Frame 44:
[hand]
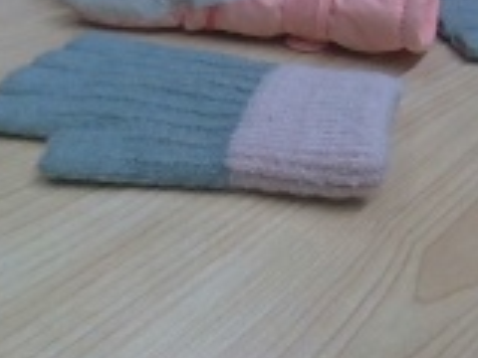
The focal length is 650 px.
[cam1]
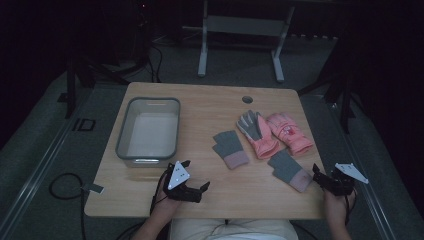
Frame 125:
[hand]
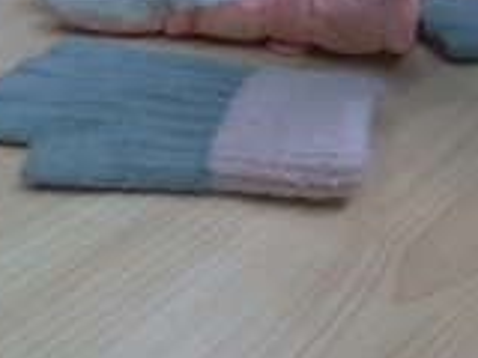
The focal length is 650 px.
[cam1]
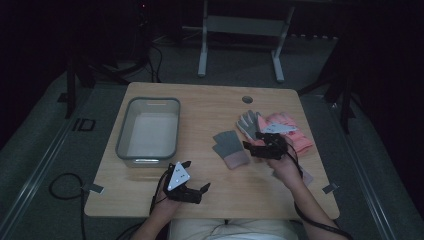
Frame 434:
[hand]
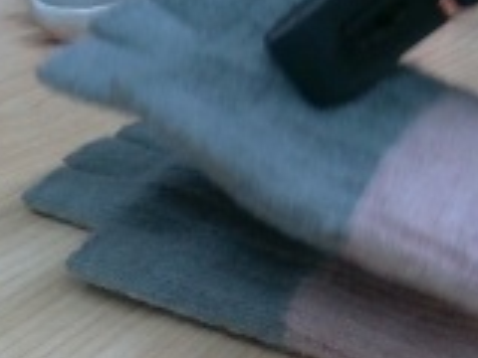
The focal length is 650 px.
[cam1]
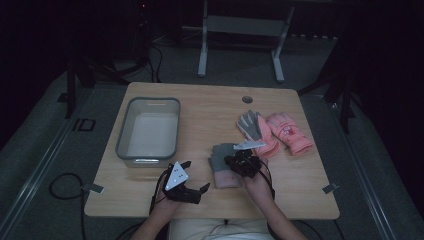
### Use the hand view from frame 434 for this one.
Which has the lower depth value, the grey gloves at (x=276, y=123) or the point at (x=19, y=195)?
grey gloves at (x=276, y=123)

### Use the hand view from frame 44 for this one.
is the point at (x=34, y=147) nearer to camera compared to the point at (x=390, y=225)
No

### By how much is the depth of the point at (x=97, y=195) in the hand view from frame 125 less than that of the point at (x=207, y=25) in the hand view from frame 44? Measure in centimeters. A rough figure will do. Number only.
11

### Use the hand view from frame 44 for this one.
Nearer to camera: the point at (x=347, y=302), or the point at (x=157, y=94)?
point at (x=347, y=302)

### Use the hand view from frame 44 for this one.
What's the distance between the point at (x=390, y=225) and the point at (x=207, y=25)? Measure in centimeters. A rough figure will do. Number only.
16

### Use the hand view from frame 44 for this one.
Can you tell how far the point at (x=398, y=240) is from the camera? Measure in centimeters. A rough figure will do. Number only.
21

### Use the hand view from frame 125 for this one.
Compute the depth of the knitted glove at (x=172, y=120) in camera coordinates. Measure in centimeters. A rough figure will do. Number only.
25

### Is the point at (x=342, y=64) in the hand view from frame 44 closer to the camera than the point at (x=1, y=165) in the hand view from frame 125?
No

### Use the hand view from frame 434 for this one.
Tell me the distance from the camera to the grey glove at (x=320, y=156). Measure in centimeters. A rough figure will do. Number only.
16

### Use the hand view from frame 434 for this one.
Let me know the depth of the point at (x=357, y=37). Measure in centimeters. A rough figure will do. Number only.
16

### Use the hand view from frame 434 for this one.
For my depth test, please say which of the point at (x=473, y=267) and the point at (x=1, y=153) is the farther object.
point at (x=1, y=153)

